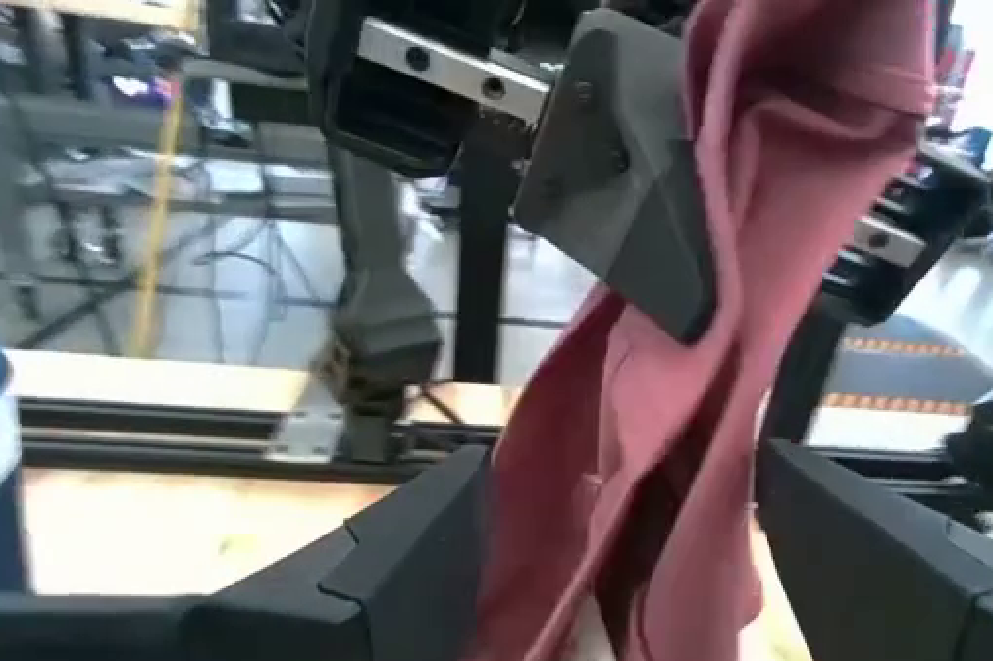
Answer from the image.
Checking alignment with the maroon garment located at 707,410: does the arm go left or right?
right
